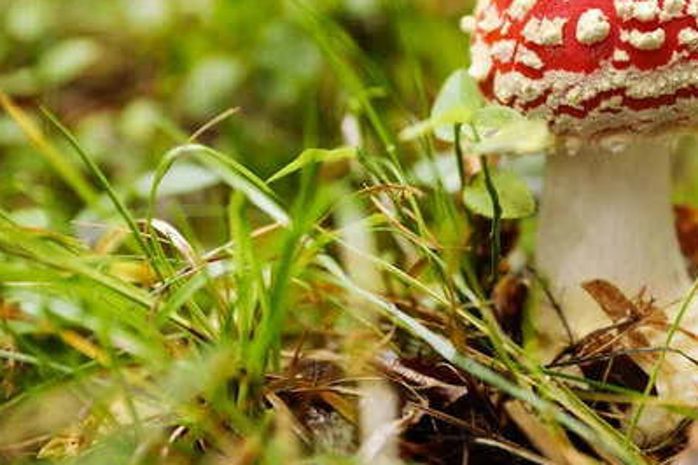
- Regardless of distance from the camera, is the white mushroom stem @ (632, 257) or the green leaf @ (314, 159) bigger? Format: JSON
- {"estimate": "white mushroom stem"}
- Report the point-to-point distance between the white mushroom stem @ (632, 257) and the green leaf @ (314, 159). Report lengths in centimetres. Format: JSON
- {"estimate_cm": 8.0}
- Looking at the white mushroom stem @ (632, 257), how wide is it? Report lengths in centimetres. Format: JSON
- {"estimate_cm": 3.4}
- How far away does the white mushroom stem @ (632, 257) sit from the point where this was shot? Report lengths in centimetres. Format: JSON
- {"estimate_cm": 27.6}
